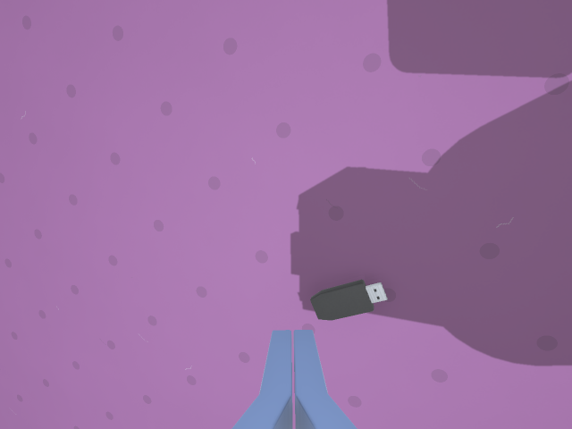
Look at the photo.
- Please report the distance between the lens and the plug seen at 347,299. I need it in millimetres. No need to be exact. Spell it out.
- One hundred twenty-seven millimetres.
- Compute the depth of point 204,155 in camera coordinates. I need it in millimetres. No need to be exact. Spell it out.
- One hundred thirty-eight millimetres.
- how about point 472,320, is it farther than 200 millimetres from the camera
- No.
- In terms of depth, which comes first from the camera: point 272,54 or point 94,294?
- Point 272,54.
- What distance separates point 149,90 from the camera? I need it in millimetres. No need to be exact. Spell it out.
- One hundred forty millimetres.
